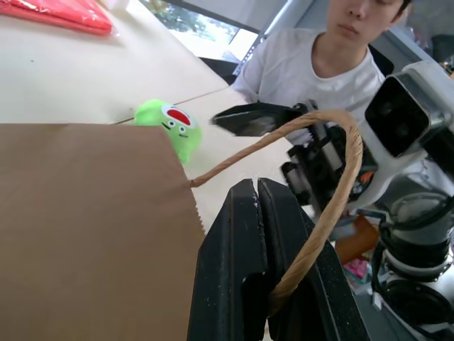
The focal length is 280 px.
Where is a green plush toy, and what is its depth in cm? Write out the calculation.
Pixel: (181, 128)
Endpoints: (144, 104), (197, 148)
Apparent span = √((197 - 144)² + (148 - 104)²) = 69 px
True span ≈ 9.0 cm
Distance from the camera = focal length · true span / apparent span = 280 · 9.0 / 69 = 36.5 cm
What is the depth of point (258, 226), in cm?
6.8
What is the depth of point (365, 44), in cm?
68.9
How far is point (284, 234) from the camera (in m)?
0.064
